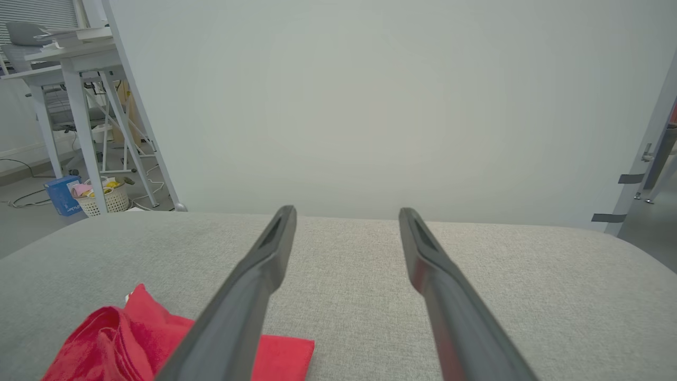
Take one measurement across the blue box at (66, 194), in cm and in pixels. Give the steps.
Actual span ≈ 22.1 cm
Opposite edges: (61, 178), (72, 213)
Apparent span = √((72 − 61)² + (213 − 178)²) = 37 px
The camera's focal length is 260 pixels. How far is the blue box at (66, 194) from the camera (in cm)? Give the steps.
Depth = focal length × actual span ÷ apparent span = 260 × 22.1 ÷ 37 = 155.3 cm
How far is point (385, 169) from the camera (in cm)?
61.9
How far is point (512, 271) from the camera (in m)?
0.316
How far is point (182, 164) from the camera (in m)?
0.785
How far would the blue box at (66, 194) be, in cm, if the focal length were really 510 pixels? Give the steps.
Depth = focal length × actual span ÷ apparent span = 510 × 22.1 ÷ 37 = 304.6 cm
